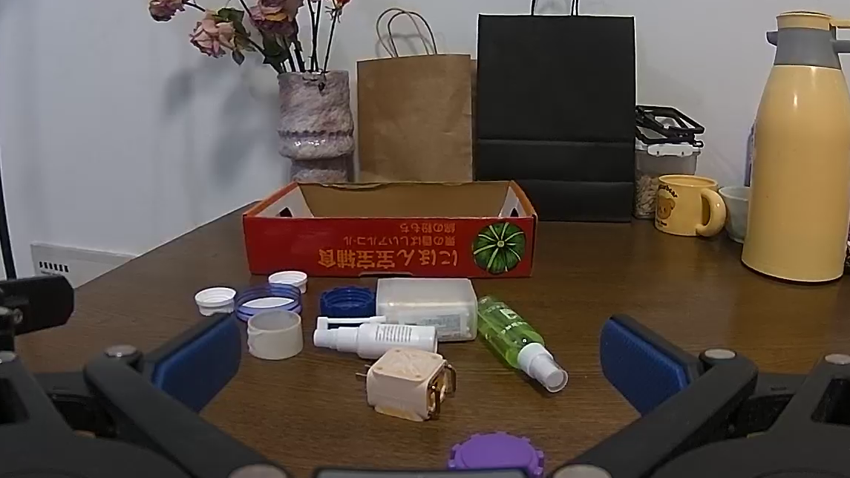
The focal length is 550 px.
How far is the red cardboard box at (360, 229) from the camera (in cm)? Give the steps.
True size: about 32.7 cm
Opposite edges: (243, 229), (534, 229)
Apparent size = 534 - 243 = 291 px
Distance = focal length * true size / apparent size = 550 * 32.7 / 291 = 61.8 cm
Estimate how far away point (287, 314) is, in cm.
45.2
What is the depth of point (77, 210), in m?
1.19
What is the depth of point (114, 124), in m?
1.13
